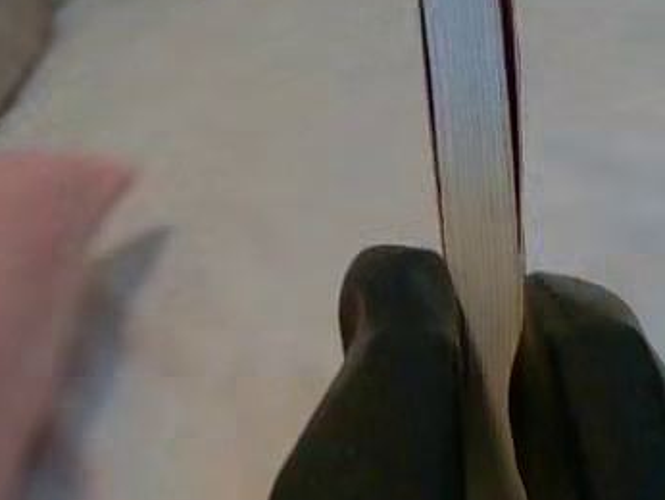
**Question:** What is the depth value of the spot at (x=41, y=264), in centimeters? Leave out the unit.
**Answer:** 38.8

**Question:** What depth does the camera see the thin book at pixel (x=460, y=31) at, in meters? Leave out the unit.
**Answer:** 0.081

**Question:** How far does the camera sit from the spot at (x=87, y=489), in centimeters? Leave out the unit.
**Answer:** 36.4

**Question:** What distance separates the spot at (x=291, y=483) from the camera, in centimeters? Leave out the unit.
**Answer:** 6.7

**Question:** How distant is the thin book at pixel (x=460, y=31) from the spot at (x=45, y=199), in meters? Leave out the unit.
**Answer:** 0.366

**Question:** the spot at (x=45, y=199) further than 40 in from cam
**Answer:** Nope

